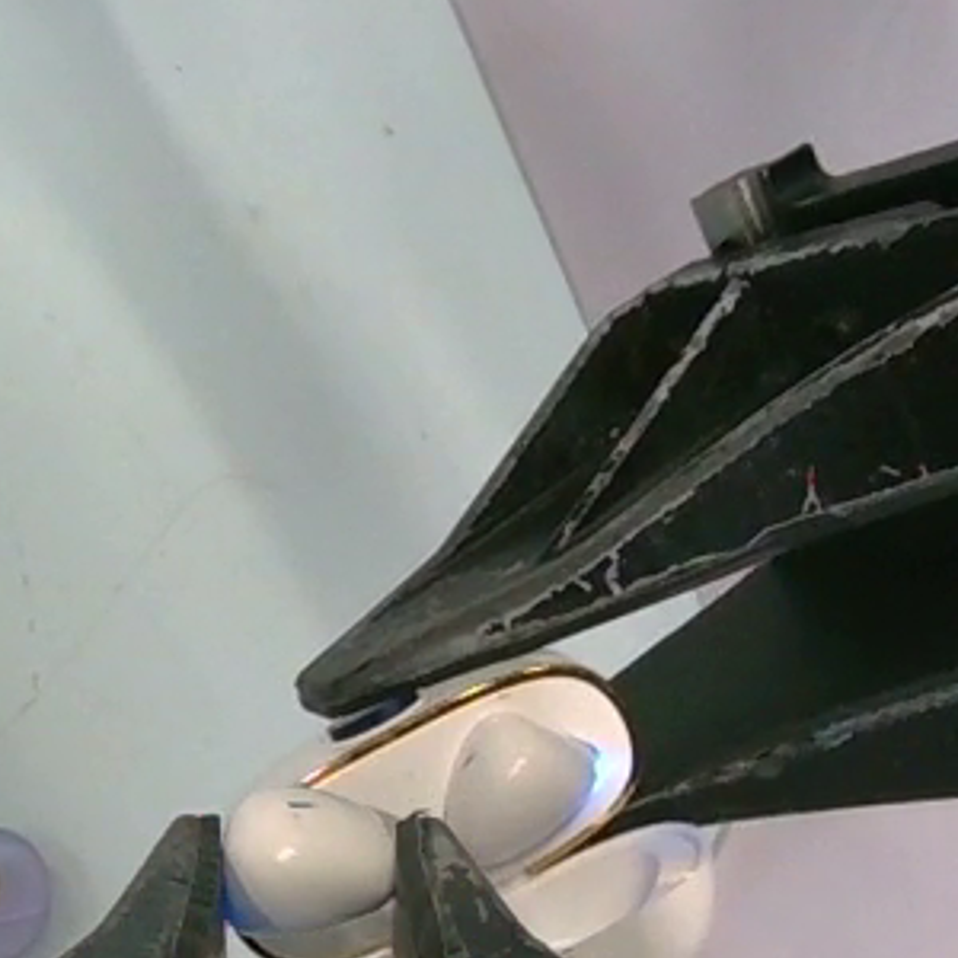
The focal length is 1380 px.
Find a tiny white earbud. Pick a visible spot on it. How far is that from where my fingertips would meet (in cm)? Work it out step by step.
Where the fingertips would meet: at (313, 847), depth: about 14.9 cm
Tiny white earbud: at (301, 835), depth: about 13.2 cm
Forward = object depth - fingertip depth = 13.2 - 14.9 = -1.7 cm
Right of the fingertips: about -0.1 cm
Down from the fingertips: about -0.3 cm
Total distance = sqrt(forward^2 + right^2 + down^2) = sqrt((-1.7)^2 + (-0.1)^2 + (-0.3)^2) = 1.7 cm
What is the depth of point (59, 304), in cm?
47.2
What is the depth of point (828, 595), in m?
0.19
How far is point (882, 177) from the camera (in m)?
0.18
